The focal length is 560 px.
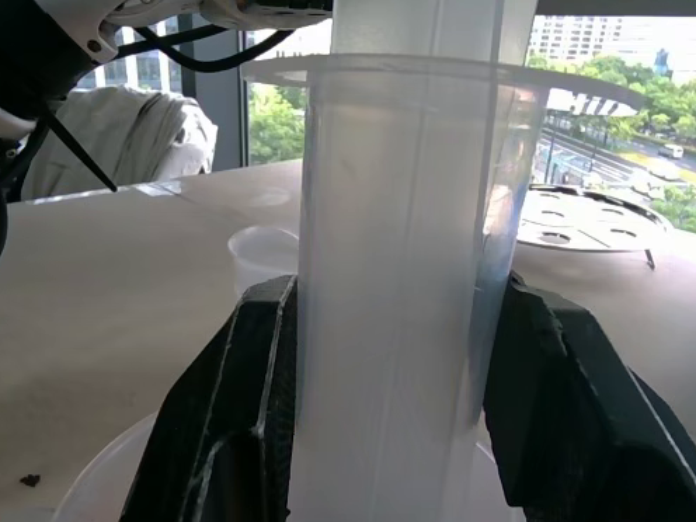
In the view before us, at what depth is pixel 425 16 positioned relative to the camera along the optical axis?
7.8 cm

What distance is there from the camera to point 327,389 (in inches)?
3.50

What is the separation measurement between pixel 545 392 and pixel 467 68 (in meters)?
0.043

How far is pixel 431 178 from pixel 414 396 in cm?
3.3

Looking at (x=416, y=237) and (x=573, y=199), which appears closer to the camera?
(x=416, y=237)

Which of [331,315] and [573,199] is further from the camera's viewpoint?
[573,199]

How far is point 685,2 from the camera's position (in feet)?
2.177

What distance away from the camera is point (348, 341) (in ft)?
0.282

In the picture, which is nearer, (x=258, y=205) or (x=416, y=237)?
(x=416, y=237)

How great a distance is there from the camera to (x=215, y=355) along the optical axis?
7.1 cm

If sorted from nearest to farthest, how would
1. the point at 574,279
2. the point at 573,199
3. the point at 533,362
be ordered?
the point at 533,362 < the point at 574,279 < the point at 573,199

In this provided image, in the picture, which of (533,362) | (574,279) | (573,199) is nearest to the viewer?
(533,362)

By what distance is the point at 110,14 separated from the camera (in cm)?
21.8

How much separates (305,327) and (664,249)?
1.837 feet

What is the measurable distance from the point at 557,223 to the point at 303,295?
48.3 centimetres

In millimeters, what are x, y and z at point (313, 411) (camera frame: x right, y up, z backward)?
(-6, -25, -90)

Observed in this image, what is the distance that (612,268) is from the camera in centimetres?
48.8

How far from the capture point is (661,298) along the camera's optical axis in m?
0.439

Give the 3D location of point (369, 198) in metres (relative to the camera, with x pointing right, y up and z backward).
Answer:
(0.003, 0.009, -0.080)

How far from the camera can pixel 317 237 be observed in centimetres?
8.5

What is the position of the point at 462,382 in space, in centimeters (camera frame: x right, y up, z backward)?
(1.8, -1.9, -8.6)

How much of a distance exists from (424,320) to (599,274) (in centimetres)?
44.2
